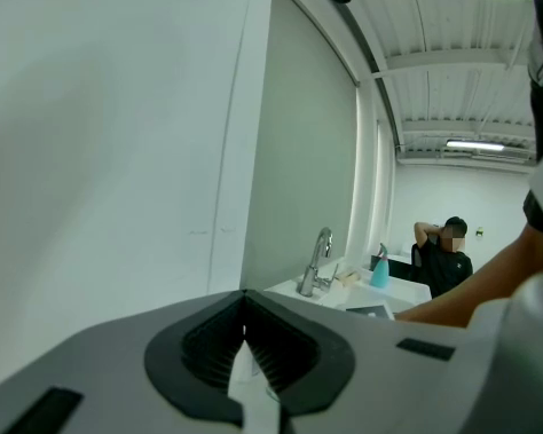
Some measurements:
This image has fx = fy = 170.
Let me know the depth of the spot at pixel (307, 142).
About 37.6 inches.
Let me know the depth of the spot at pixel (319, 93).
About 39.6 inches.
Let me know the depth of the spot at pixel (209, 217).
About 13.7 inches.
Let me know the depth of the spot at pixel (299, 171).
About 36.6 inches.
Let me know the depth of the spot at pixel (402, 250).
About 153.8 inches.
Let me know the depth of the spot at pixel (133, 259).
About 9.6 inches.
